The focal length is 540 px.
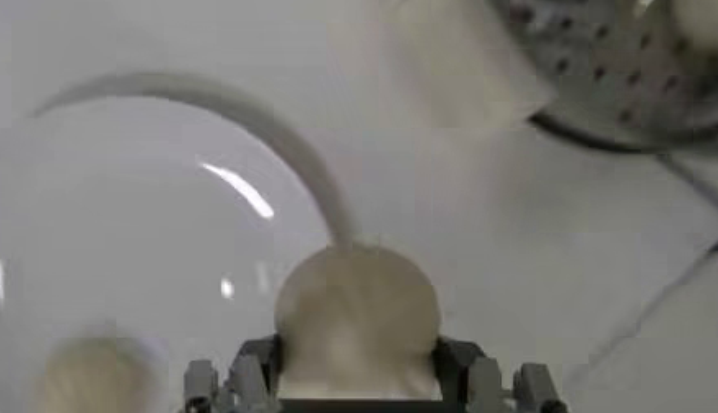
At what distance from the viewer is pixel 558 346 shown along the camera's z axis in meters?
0.533

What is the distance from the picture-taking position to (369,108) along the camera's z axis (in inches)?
18.05

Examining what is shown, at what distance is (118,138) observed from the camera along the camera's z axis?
0.413 metres

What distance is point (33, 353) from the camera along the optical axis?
1.414 ft

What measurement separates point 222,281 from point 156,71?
0.590 ft

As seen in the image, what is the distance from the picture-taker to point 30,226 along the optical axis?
1.360 feet

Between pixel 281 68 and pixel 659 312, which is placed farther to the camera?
pixel 659 312

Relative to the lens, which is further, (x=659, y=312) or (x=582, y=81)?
(x=659, y=312)

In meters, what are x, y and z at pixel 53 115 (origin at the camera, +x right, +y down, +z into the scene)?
(-0.231, -0.069, 0.393)

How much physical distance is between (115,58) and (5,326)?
23.7cm

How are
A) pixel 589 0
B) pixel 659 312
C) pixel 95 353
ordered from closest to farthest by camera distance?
pixel 589 0 < pixel 95 353 < pixel 659 312

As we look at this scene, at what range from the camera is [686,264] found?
548 millimetres

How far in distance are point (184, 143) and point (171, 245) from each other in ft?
0.284

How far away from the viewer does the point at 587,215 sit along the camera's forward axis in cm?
51.6

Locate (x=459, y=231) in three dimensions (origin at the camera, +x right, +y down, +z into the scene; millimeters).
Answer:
(91, 23, 493)

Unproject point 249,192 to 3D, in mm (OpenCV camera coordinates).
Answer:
(-90, -11, 440)

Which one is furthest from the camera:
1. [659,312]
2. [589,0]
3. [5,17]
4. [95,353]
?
[659,312]

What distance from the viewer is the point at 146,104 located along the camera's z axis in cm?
40.3

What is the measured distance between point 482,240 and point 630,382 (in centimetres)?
18.3

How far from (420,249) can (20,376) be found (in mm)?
358

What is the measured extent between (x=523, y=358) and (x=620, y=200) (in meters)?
0.176

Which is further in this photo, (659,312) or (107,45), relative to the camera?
(659,312)

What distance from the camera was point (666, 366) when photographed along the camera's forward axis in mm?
479
